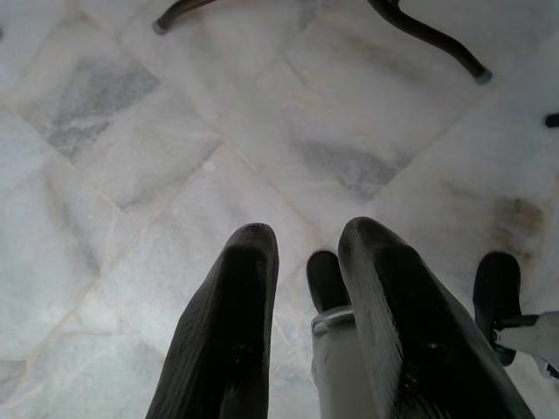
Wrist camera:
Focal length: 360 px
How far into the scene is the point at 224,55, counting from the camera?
Roughly 0.704 m
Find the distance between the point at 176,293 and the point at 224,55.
Roughly 0.485 m
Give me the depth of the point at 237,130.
Roughly 0.692 m
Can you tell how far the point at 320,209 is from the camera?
Roughly 0.669 m
